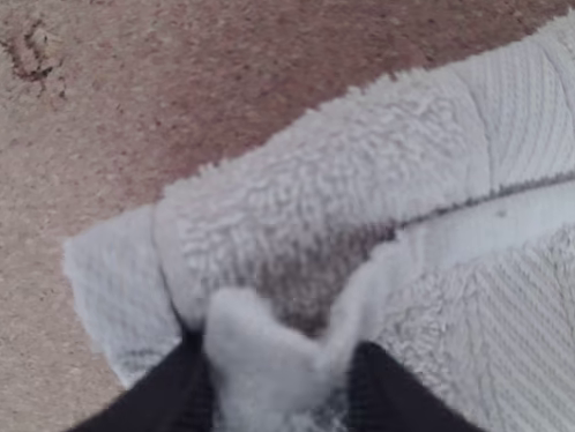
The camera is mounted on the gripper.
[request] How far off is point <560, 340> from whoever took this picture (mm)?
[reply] The depth is 127 millimeters.
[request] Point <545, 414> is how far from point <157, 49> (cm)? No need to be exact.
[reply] 12 centimeters or so.
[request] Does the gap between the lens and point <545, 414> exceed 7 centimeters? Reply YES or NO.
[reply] YES
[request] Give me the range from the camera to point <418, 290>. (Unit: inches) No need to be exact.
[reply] I'd say 5 inches.
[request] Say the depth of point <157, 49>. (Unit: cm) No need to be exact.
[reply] It's 12 centimeters away.
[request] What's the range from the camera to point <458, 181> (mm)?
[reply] I'd say 121 millimeters.
